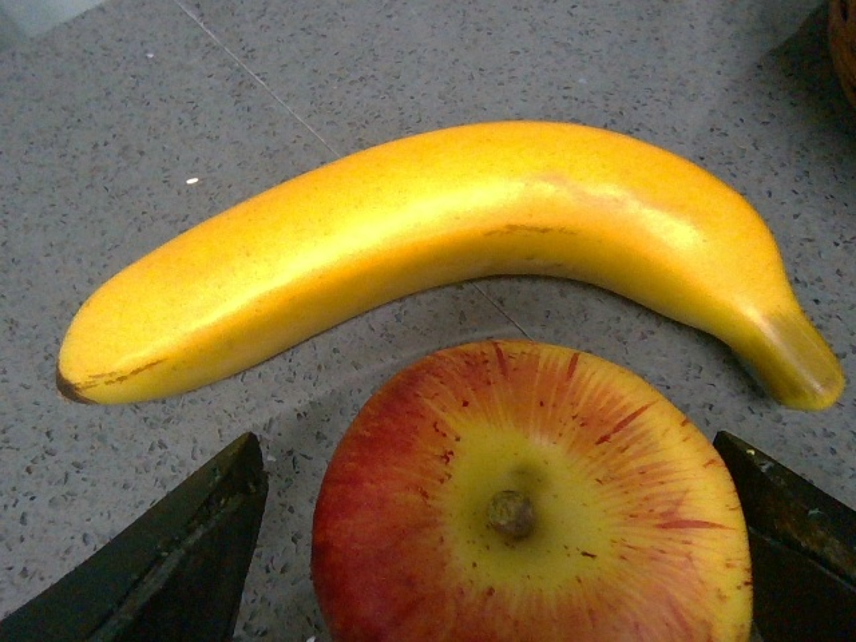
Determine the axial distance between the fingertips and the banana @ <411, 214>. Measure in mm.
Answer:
43 mm
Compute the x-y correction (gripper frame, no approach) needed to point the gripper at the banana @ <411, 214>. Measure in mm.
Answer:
left 14 mm / up 27 mm
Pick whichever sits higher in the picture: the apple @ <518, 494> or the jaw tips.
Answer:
the jaw tips
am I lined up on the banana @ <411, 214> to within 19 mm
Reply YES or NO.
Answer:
NO
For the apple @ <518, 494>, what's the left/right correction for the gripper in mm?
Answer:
right 2 mm
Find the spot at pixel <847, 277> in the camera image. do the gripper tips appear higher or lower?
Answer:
lower
